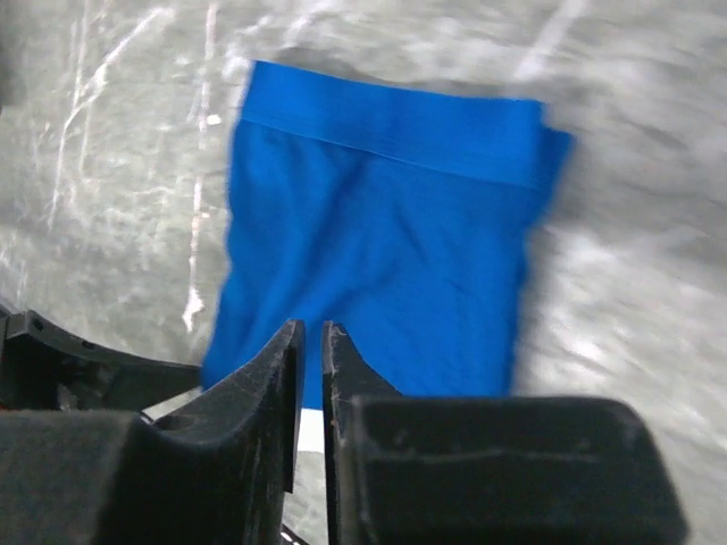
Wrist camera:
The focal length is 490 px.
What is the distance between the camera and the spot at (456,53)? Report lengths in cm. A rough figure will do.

Somewhere near 21 centimetres.

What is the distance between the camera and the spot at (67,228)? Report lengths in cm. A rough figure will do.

Somewhere near 41 centimetres.

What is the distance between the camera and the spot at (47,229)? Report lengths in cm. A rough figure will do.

Somewhere near 43 centimetres.

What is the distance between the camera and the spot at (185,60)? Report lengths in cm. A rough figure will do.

Somewhere near 29 centimetres.

